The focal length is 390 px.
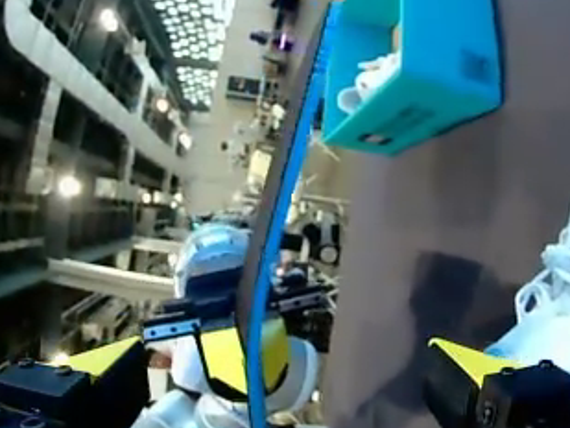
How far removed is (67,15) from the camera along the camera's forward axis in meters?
4.711

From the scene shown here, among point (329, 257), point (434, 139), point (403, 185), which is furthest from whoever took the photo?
point (329, 257)

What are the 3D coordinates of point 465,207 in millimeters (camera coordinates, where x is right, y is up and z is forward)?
(236, 8, 470)

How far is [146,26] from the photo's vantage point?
21.641ft

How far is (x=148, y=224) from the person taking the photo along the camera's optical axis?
22.906 ft

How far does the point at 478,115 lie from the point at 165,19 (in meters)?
7.432

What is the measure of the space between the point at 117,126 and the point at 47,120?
178.4 centimetres

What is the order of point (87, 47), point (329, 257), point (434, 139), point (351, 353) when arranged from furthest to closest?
point (87, 47) → point (329, 257) → point (351, 353) → point (434, 139)

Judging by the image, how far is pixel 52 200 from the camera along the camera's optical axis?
5675mm

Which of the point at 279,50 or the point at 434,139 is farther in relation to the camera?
the point at 279,50

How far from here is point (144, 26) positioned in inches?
259.74

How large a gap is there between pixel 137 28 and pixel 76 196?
3.426 meters

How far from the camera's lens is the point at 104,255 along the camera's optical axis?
659.8cm

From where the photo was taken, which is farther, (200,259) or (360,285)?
(360,285)

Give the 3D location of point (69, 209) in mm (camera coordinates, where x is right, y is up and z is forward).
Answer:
(-3784, 62, 6077)

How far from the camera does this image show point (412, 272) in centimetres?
59.9

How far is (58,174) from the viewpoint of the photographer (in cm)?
571.6

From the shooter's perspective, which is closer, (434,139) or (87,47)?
(434,139)

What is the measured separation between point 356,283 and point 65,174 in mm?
6409

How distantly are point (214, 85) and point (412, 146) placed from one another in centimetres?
666.9

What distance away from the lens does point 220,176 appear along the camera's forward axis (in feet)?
22.114

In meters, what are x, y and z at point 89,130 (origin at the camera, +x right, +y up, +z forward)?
(-3.583, 1.518, 6.365)

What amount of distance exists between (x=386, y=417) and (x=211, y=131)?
6.548 metres
